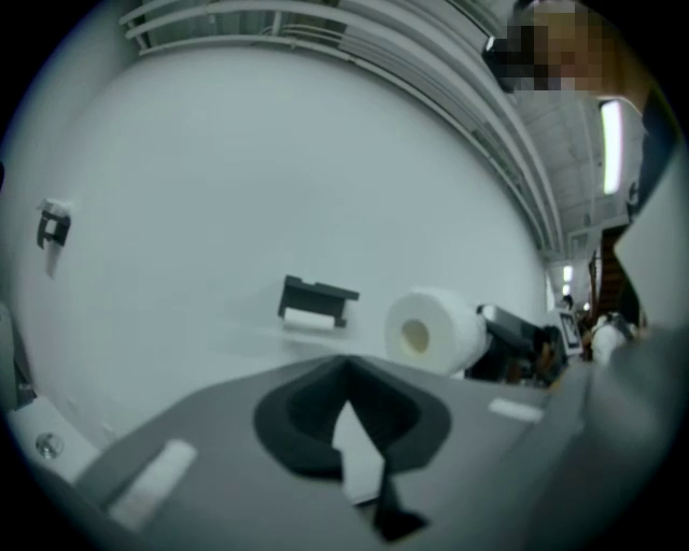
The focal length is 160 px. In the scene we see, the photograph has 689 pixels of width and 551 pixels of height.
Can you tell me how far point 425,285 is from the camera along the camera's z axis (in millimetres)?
576

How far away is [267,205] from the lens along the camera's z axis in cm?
41.6

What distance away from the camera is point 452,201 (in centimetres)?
73.9

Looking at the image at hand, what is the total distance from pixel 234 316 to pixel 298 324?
0.620 ft

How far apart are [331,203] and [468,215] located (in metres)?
0.827

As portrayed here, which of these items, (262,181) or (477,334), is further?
(262,181)

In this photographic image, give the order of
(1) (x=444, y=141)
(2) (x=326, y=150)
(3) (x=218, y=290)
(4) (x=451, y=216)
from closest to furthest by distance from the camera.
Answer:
(3) (x=218, y=290) → (2) (x=326, y=150) → (4) (x=451, y=216) → (1) (x=444, y=141)

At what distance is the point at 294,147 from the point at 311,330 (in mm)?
597

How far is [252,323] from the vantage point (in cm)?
36.5

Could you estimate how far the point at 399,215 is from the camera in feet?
1.902

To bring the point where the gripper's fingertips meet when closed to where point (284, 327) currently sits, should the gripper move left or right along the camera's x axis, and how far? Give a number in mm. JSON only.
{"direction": "left", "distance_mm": 165}

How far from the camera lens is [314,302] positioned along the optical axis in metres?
0.417

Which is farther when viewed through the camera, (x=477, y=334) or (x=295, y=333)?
(x=295, y=333)

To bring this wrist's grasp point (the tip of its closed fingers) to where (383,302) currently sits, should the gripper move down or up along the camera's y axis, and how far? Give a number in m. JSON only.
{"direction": "down", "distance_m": 0.036}

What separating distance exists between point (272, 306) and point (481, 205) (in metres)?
1.362

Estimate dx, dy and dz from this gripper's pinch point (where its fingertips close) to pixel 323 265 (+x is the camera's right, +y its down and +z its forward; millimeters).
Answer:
(-71, -80, 343)

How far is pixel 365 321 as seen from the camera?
473mm

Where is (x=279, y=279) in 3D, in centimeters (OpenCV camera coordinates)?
(-17.3, 1.2, 40.5)

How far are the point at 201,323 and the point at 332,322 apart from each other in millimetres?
332

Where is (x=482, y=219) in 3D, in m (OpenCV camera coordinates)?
(0.906, -0.371, 0.857)

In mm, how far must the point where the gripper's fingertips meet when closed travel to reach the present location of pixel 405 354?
94

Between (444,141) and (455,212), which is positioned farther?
(444,141)

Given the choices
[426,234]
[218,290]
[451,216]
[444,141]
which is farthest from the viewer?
[444,141]

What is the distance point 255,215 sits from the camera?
0.402 metres

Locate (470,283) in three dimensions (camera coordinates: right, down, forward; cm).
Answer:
(62.8, 4.4, 69.8)

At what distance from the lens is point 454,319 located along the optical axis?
129 millimetres

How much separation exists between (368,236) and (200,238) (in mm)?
492
